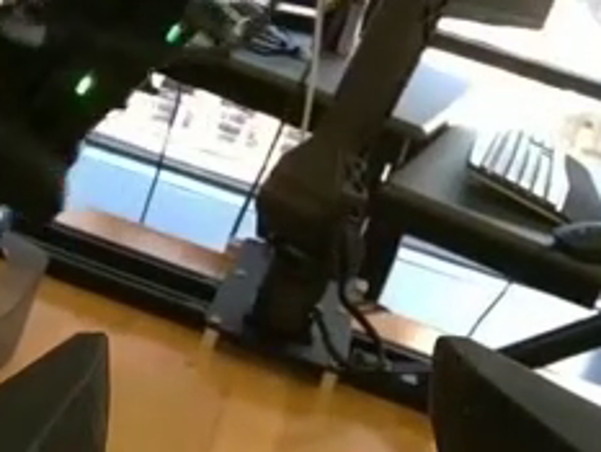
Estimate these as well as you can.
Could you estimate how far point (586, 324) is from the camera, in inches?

27.7 in

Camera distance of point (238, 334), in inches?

27.9 in

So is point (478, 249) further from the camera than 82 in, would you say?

no

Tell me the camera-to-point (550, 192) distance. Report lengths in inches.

46.9 in

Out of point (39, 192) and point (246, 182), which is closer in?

point (39, 192)

